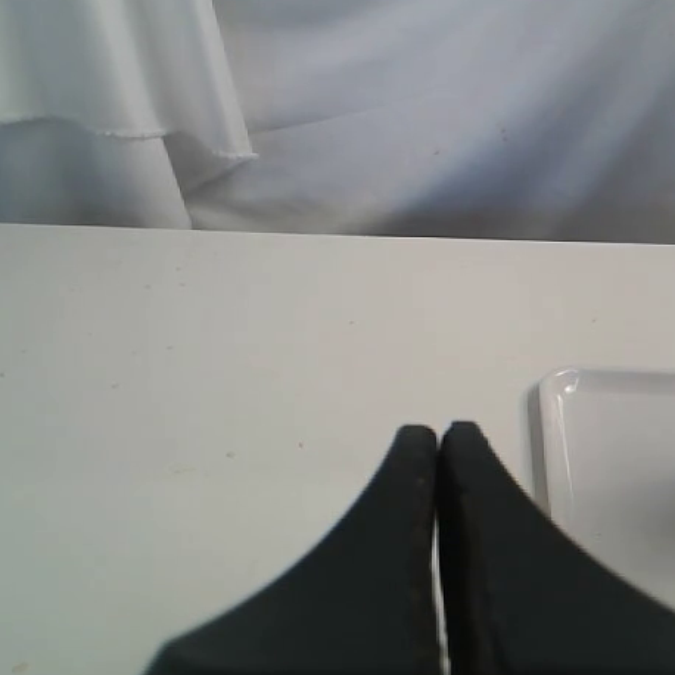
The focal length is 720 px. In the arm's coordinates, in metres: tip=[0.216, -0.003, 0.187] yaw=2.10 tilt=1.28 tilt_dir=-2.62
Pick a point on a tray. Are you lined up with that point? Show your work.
Tray: at (644, 447)
Spot straight below the gripper: below the image
Offset right in the image ~ 0.130 m
Offset up in the image ~ 0.229 m
Image right, in the arm's axes = (cos(yaw), sin(yaw)) = (cos(2.10), sin(2.10)) = (-0.505, 0.863)
Image up, in the arm's axes = (-sin(yaw), cos(yaw)) = (-0.863, -0.505)
Move = offset right * image right + offset up * image up = 0.130 * (-0.505, 0.863) + 0.229 * (-0.863, -0.505) = (-0.263, -0.003) m
Goal = tip + move = (0.216, -0.003) + (-0.263, -0.003) = (-0.047, -0.006) m
Distance to move = sqrt((-0.263)**2 + (-0.003)**2) = 0.263 m
Lined up (within 0.02 m)? 0.263 >= 0.02, so no
